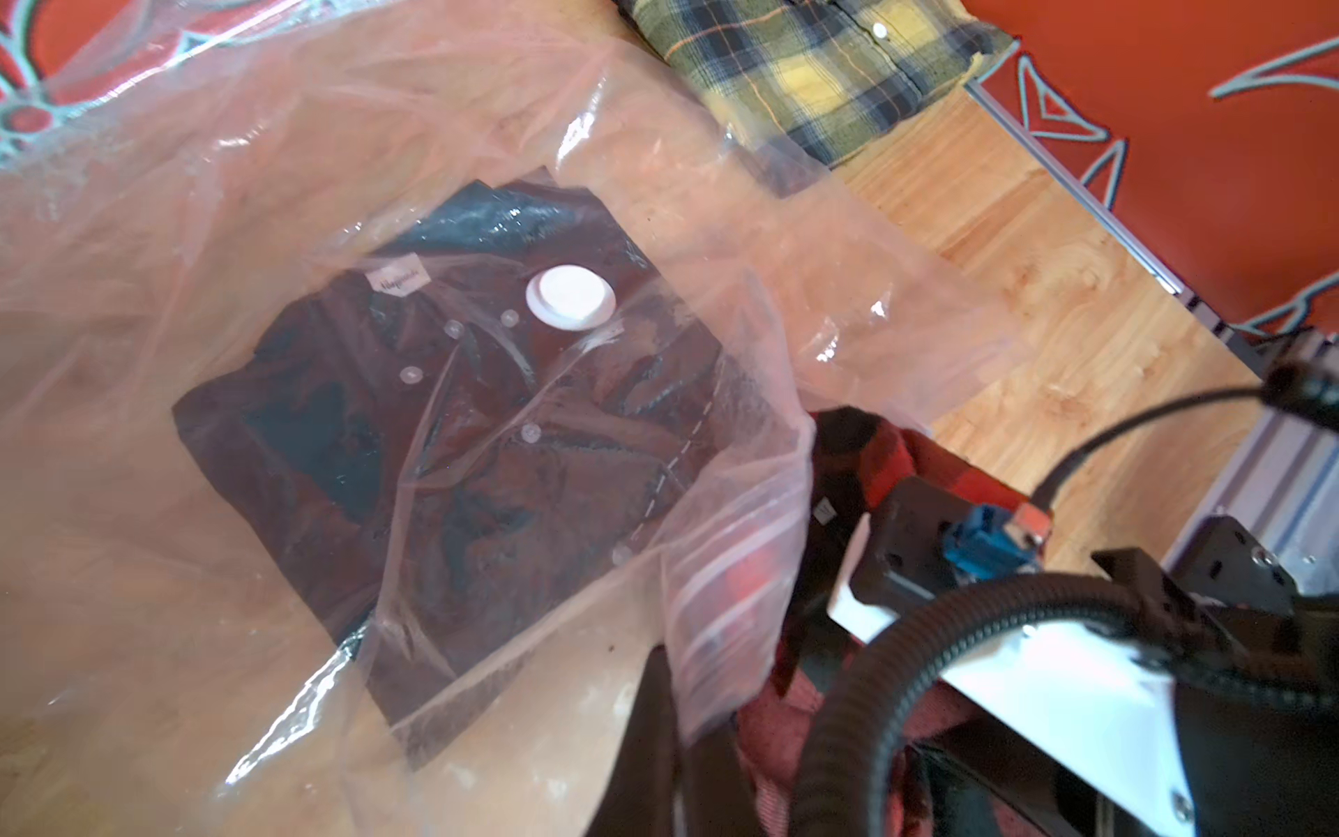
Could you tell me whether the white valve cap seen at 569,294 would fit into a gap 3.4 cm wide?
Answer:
No
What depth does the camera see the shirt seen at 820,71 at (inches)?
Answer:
About 15 in
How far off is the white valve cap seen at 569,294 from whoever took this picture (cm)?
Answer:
About 32 cm
